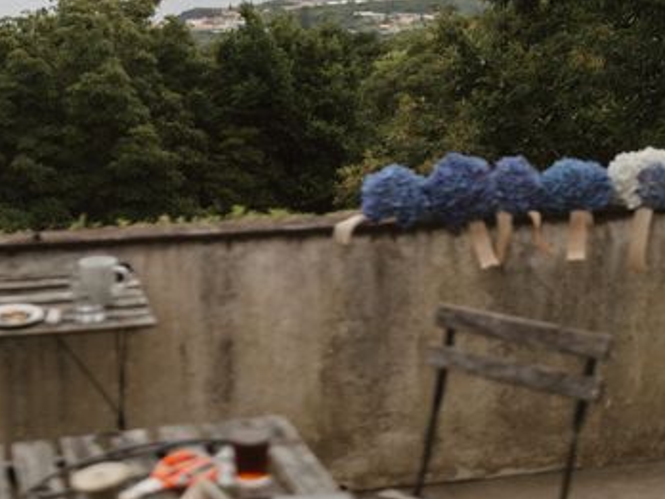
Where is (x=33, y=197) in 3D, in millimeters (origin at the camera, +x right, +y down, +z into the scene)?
(-8747, -1513, 32391)

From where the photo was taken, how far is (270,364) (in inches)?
165

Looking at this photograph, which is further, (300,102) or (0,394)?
(300,102)

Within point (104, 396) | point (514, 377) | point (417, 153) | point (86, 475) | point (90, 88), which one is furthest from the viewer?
point (90, 88)

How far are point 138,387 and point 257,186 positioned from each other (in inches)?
1213

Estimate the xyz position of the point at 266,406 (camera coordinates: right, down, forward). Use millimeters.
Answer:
(-249, 591, 4204)

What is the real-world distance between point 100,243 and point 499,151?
12.2 meters

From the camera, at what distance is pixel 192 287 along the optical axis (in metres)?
4.04

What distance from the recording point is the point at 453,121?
18.0 meters

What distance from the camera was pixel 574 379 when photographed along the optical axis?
3.13 metres

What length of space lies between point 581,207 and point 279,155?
3216 cm

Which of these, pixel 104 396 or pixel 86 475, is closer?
pixel 86 475

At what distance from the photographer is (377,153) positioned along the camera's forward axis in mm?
23226

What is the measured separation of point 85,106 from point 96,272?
28.9m

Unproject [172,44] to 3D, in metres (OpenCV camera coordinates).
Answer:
(-4.99, -6.39, 34.95)

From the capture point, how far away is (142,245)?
395cm

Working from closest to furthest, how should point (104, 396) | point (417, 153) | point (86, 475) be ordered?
point (86, 475) < point (104, 396) < point (417, 153)

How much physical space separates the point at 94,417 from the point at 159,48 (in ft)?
105

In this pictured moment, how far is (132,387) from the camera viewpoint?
160 inches

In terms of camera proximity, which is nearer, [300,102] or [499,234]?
[499,234]

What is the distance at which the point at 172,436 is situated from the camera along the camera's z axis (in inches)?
107

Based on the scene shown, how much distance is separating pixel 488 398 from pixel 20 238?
1921 millimetres

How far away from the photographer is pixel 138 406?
4077 mm
